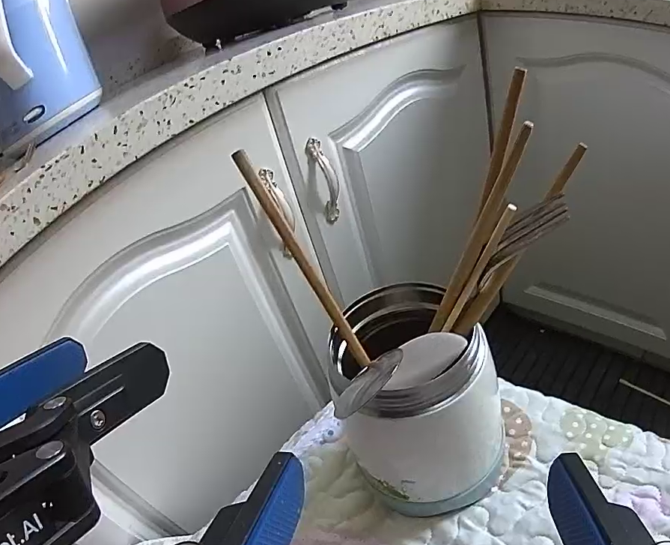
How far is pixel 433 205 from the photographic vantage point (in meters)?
0.726

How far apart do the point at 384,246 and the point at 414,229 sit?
7.3 centimetres

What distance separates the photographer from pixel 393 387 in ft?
0.699

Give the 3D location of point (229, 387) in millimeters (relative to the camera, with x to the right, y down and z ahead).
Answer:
(-122, 126, 504)

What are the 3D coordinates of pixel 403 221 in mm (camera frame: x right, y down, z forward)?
(100, -76, 680)

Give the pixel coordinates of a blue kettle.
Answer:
[30, 45]

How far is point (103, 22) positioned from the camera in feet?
2.185

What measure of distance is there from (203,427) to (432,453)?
0.334 meters

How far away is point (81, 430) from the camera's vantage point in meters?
0.106

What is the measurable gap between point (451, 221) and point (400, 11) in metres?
0.387

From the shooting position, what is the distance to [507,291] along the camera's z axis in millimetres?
1011

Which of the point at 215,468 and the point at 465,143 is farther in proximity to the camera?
the point at 465,143

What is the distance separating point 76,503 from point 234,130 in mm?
400

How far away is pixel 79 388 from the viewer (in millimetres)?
114

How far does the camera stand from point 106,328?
0.382 metres

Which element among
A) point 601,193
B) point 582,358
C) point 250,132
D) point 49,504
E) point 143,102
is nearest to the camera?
point 49,504

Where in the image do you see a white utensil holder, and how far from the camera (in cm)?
(427, 449), 22.8 cm

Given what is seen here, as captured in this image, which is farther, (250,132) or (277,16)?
(277,16)

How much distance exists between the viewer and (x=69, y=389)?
0.368 feet
